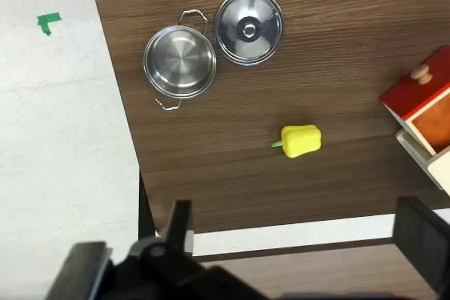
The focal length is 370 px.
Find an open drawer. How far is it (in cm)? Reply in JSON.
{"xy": [441, 75], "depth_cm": 49.0}
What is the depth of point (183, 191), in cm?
65.5
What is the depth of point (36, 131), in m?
1.42
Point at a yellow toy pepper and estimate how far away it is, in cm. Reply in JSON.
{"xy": [301, 141], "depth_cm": 57.1}
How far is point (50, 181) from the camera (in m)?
1.53
